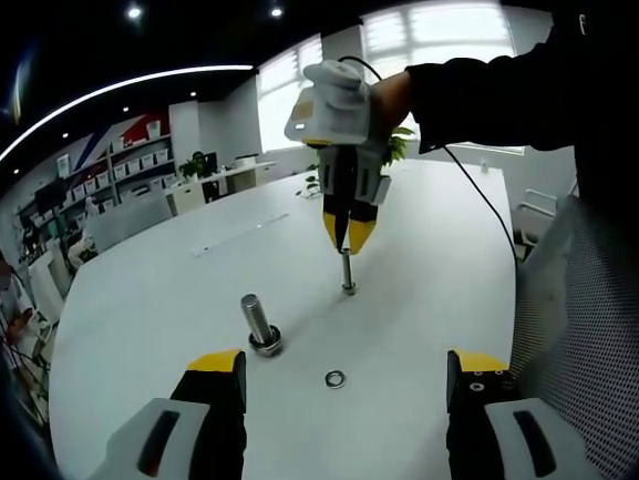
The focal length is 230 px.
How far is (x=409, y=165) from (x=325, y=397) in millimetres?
1527

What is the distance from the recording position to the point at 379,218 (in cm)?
55.8

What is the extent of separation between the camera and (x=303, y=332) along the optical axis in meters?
0.250

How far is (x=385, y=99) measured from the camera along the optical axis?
7.81 inches

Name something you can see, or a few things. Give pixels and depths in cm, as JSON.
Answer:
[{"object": "thin small bolt", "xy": [347, 274], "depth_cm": 29.5}, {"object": "large bolt", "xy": [258, 322], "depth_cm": 20.9}, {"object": "loose small washer", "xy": [336, 379], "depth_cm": 18.7}]

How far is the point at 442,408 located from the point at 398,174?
1.162 metres

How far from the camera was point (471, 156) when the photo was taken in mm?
1889

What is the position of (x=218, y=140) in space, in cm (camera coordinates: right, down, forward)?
(-259.7, -253.8, 519.6)

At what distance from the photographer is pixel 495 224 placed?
454mm

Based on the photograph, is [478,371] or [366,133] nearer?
[478,371]

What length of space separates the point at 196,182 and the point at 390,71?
2.683 m

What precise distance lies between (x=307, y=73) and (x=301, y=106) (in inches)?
1.22

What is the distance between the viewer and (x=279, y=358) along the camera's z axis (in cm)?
21.7

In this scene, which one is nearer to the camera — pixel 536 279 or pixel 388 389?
pixel 388 389

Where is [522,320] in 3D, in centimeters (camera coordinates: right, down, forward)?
(24.3, 9.5, 19.1)

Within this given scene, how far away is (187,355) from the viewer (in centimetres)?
22.4

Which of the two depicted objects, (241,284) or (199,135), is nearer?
(241,284)

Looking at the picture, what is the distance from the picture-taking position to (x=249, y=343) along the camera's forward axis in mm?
219
